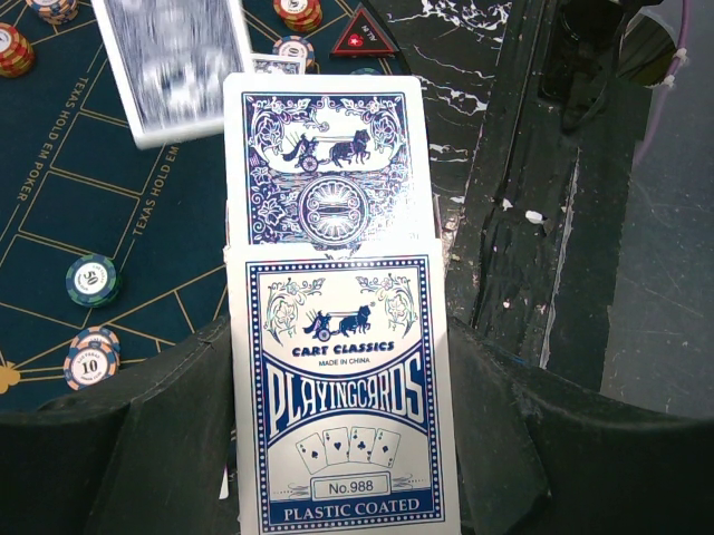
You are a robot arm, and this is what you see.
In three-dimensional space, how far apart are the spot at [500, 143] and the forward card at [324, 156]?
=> 34.9cm
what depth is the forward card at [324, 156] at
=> 13.5cm
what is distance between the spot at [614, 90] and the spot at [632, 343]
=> 26.2cm
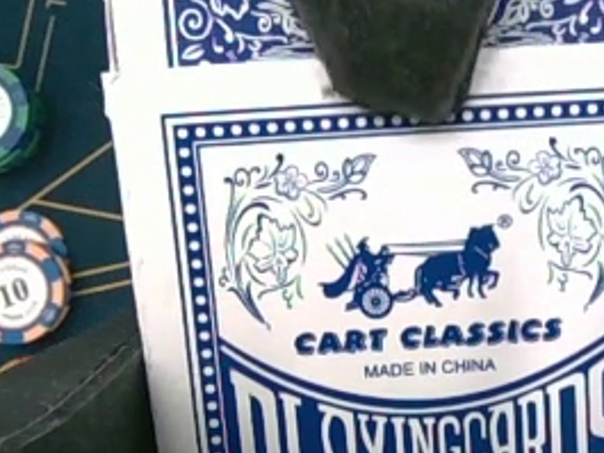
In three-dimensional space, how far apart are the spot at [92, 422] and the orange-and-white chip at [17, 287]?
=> 28.2cm
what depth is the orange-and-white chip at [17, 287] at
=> 36.5cm
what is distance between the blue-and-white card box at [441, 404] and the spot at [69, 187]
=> 29.8cm
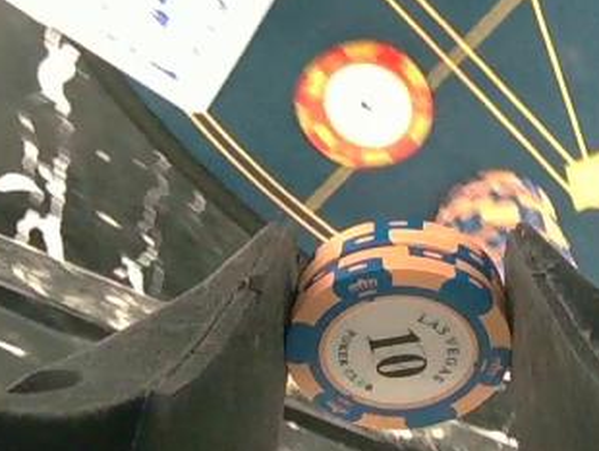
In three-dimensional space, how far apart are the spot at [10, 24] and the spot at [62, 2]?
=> 4.4cm
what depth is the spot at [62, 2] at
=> 23.5cm
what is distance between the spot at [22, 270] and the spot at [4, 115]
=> 6.7cm
